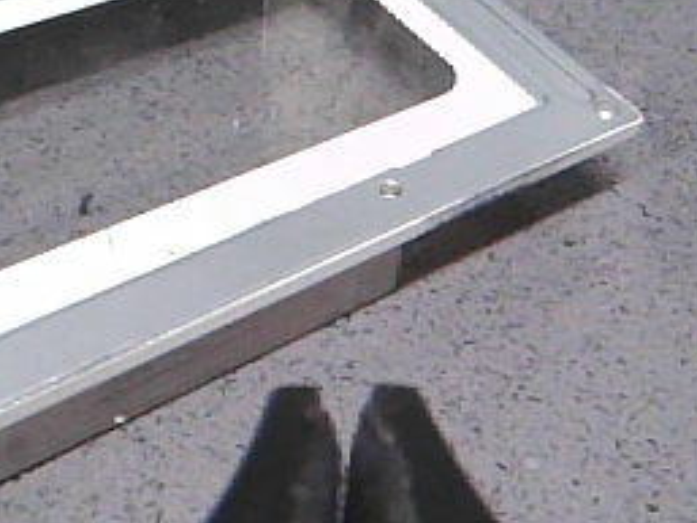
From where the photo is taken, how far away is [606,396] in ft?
1.16

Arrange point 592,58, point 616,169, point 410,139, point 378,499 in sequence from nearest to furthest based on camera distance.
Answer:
point 378,499 → point 410,139 → point 616,169 → point 592,58

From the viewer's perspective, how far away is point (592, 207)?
1.329ft

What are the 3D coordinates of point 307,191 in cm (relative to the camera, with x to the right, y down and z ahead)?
(-1.1, -1.9, 35.2)

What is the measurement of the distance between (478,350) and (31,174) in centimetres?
14.5

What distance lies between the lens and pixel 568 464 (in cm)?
33.7

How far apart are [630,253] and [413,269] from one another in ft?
0.21

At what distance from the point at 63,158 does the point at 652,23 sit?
0.712 ft

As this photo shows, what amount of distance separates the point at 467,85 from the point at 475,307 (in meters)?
0.07

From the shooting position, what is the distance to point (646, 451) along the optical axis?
1.122 feet

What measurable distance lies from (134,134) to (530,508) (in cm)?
17.3

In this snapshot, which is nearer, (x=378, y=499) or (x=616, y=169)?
(x=378, y=499)

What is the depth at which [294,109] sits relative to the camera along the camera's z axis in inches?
16.95

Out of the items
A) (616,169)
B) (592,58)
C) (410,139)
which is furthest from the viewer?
(592,58)

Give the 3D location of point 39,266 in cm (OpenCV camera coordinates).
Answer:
(-7.6, 0.1, 33.0)

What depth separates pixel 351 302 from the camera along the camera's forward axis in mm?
358

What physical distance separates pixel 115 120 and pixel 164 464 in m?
0.13

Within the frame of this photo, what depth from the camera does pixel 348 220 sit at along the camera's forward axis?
1.130ft

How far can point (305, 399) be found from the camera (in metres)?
0.11

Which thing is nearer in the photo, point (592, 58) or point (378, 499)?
point (378, 499)

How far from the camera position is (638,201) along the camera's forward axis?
16.08 inches

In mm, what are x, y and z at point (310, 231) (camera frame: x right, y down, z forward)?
(-10, -8, 341)

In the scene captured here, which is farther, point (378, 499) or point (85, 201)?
point (85, 201)
